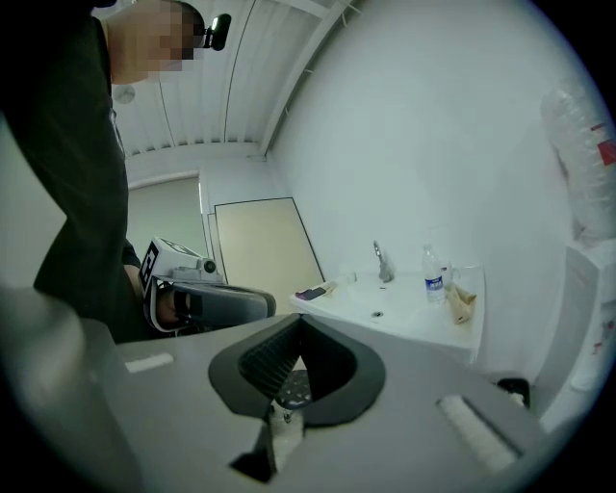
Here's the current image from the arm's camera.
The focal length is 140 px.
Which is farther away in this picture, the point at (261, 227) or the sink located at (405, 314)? point at (261, 227)
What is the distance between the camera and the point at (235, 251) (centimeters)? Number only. 130.6
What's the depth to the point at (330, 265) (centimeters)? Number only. 138.7
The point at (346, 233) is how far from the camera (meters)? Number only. 1.139
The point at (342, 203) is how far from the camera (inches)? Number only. 43.8
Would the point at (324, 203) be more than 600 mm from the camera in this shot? Yes
